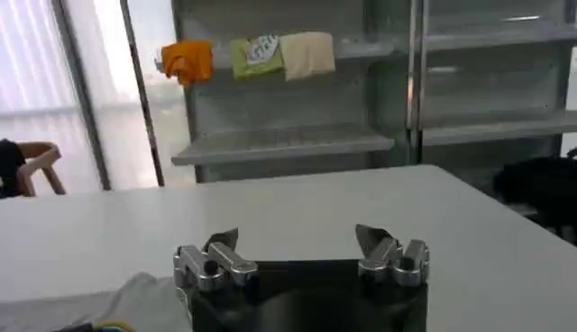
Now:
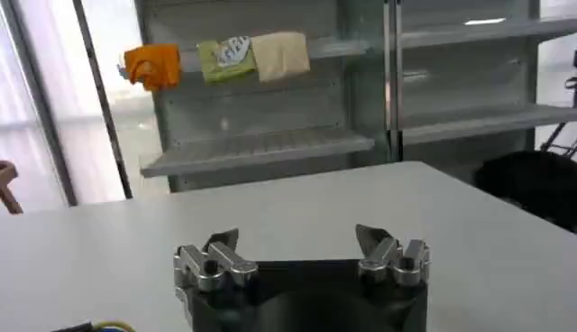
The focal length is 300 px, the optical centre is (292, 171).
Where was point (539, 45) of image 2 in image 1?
[573, 48]
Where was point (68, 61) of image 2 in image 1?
[107, 53]
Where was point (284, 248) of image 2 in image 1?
[304, 236]
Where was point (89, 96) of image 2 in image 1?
[125, 86]
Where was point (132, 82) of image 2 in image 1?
[168, 76]
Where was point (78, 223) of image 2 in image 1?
[126, 204]
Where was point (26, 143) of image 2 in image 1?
[69, 127]
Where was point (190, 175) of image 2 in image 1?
[216, 165]
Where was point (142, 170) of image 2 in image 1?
[172, 159]
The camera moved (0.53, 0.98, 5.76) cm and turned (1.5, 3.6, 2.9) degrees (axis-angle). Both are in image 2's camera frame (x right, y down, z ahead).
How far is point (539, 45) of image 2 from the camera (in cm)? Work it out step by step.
Match in image 1: (573, 48)
Lens distortion: small
With the camera's turn undone = (573, 48) rotated by (-1.5, -3.6, -2.9) degrees = (531, 51)
Disparity in x = 531 - 539 = -8 px, too small to triangulate
Depth ≈ 149.0 cm
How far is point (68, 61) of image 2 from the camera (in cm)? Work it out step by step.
Match in image 1: (107, 53)
Lens distortion: small
With the camera's turn undone = (107, 53) rotated by (-1.5, -3.6, -2.9) degrees = (76, 67)
Disparity in x = 76 - 68 = 8 px, too small to triangulate
Depth ≈ 156.7 cm
